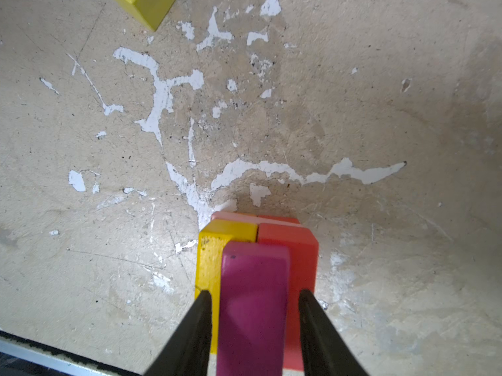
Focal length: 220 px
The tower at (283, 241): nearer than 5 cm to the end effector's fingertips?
yes

